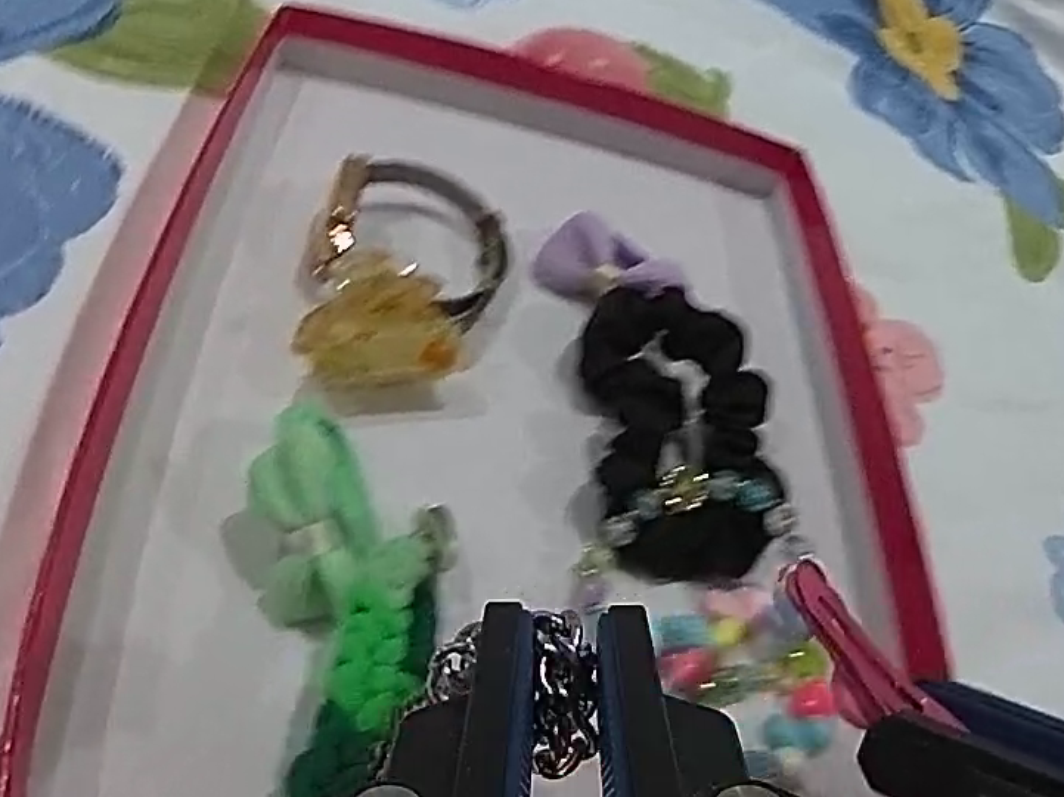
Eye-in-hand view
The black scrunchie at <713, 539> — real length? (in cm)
Somewhere around 8.5 centimetres.

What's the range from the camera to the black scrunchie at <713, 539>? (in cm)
Its depth is about 23.5 centimetres.

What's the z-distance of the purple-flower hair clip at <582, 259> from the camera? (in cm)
Its depth is about 28.8 centimetres.

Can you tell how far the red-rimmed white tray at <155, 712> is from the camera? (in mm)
It's 169 millimetres away.

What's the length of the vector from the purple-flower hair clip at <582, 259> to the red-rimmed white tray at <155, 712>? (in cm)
~18.6 centimetres

